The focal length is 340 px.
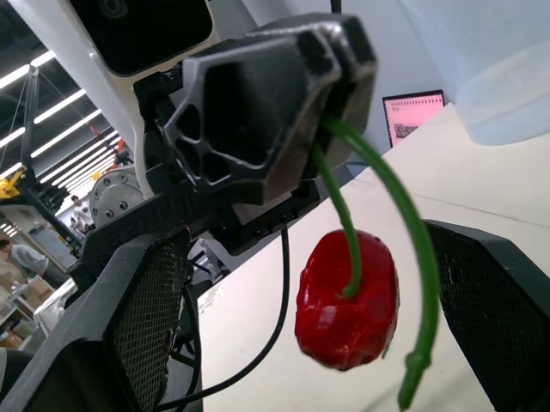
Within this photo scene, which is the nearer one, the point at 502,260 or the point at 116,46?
the point at 502,260

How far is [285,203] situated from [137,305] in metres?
0.07

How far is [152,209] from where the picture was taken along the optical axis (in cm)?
10.7

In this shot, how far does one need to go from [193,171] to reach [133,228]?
37 millimetres

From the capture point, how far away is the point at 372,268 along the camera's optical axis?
0.249ft

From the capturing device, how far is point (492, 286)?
0.219 feet

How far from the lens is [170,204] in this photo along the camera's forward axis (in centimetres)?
10.7

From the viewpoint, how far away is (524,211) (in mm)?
333

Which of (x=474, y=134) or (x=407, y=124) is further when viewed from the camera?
(x=407, y=124)

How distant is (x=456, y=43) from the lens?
1.395ft

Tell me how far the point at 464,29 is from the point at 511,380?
46.6cm

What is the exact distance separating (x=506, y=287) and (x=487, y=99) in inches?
18.60

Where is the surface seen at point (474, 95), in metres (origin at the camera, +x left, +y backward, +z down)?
(-0.267, -0.450, -0.149)

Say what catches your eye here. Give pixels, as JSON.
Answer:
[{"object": "green stem", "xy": [398, 191]}]

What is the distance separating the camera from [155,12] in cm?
11.2

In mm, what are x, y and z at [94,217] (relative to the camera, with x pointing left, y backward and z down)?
(106, -194, 7)

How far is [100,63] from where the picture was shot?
0.364ft

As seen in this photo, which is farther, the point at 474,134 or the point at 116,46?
the point at 474,134
